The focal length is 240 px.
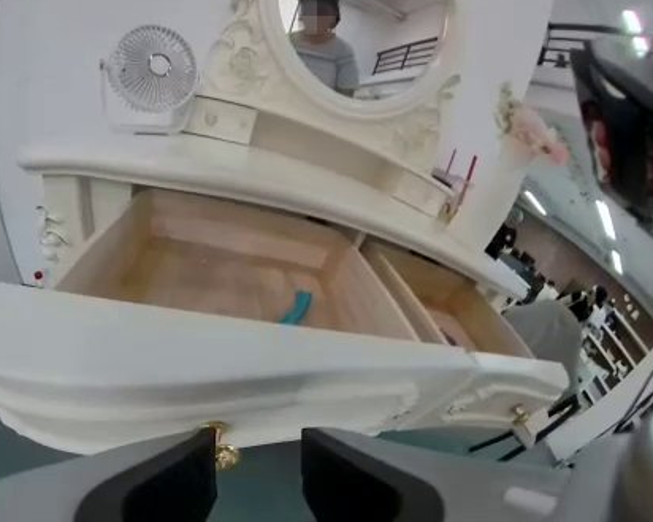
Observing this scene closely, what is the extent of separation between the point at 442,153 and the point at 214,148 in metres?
0.709

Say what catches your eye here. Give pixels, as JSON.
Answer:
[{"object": "small brass knob", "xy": [221, 456]}]

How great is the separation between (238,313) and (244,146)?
0.385 metres

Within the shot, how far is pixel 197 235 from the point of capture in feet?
1.118

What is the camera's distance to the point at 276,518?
0.381 meters

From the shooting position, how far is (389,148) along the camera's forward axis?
27.94 inches

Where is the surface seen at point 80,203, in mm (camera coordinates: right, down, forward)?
(-306, -96, 211)

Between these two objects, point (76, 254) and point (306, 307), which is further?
point (306, 307)

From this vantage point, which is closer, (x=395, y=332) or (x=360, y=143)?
(x=395, y=332)

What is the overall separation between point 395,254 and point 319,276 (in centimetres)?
14.1

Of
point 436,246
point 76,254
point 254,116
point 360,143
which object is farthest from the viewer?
point 360,143

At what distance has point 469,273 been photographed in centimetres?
44.1

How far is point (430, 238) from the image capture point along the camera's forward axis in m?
0.397

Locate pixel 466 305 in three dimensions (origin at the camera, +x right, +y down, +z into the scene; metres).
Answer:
(0.325, 0.088, 0.536)

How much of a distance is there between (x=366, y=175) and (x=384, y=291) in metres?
0.471

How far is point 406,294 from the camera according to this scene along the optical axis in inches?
12.34

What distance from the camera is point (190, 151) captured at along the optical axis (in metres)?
0.295

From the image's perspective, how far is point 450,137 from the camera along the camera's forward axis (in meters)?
0.754
